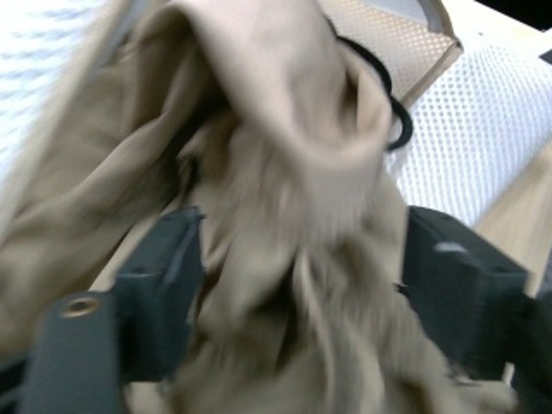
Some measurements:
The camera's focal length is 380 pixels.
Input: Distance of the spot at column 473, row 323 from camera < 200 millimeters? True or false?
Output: True.
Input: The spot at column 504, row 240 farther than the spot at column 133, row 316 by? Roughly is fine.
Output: by 147 millimeters
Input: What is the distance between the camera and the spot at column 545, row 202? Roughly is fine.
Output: 236 millimeters or so.
